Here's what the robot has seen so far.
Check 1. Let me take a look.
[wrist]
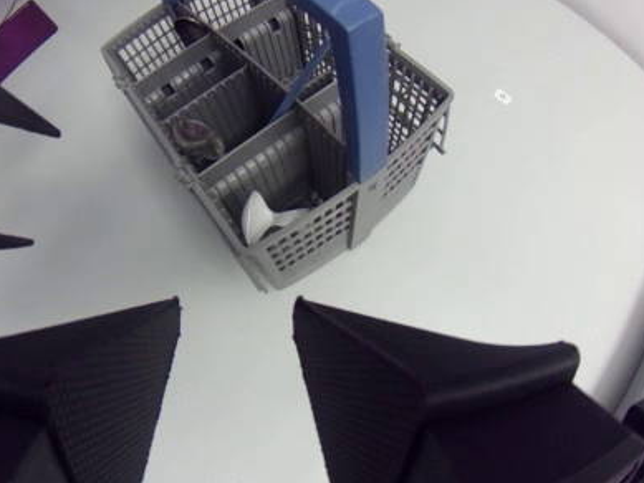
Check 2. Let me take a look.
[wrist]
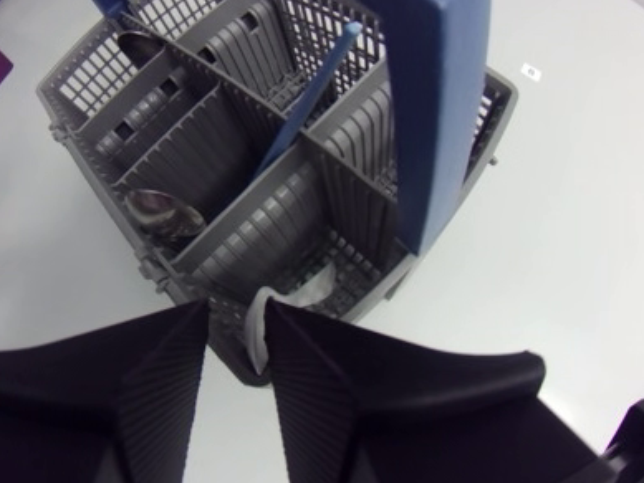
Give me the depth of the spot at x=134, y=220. 0.136m
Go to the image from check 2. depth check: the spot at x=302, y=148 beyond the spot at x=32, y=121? no
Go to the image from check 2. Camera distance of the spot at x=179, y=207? 0.123m
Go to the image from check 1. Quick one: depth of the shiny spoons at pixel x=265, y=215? 0.179m
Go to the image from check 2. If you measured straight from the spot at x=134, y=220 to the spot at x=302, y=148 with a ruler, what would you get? 0.073m
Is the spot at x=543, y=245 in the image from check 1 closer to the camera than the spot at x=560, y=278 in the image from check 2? no
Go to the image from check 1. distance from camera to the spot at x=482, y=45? 0.356m
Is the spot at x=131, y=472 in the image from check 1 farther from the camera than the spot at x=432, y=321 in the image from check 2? no
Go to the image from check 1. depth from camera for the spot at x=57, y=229 0.311m
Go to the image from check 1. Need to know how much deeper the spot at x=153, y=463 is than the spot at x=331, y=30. 0.137m
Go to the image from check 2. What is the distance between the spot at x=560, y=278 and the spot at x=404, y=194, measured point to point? 0.199m
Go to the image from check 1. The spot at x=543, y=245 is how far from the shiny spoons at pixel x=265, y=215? 0.247m
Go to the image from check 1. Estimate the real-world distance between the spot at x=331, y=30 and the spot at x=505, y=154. 0.266m
